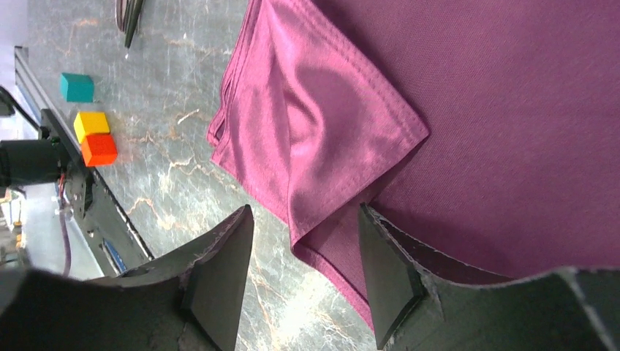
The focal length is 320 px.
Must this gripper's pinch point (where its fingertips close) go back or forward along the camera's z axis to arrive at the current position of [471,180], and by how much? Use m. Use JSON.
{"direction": "back", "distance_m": 0.026}

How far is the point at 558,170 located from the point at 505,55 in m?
0.044

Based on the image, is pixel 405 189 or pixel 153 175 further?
pixel 153 175

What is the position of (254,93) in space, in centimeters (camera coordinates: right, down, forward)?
(-3.1, -4.9, 18.4)

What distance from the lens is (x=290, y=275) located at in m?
0.194

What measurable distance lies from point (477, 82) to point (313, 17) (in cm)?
7.7

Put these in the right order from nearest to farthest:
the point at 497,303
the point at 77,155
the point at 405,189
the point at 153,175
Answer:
the point at 497,303, the point at 405,189, the point at 153,175, the point at 77,155

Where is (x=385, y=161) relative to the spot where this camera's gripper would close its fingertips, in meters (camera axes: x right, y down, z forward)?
(0.036, -0.023, -0.010)

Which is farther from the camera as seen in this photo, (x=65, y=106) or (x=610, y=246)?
(x=65, y=106)

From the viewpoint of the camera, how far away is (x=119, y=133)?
1.092 ft

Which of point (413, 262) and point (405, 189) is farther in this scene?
point (405, 189)

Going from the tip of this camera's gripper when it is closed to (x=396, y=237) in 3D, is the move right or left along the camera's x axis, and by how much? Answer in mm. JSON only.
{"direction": "right", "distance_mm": 30}

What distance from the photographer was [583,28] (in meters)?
0.098

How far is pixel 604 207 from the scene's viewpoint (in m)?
0.100

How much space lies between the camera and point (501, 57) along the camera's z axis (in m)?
0.112

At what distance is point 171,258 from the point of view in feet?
0.283

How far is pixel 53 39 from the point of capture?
0.436m

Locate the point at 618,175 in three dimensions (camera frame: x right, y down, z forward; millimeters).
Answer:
(96, 0, 97)

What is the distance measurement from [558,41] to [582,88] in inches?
0.68

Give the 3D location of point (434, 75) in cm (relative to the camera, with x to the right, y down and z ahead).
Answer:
(5.1, -4.1, 12.7)

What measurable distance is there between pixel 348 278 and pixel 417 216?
0.051 m

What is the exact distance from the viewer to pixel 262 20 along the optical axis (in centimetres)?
17.3

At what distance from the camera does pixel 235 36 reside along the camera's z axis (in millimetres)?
199

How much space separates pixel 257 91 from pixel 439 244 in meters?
0.126

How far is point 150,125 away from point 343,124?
0.213 metres

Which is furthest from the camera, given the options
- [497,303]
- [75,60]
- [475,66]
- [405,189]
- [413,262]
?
[75,60]

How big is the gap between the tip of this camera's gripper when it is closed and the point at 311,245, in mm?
30
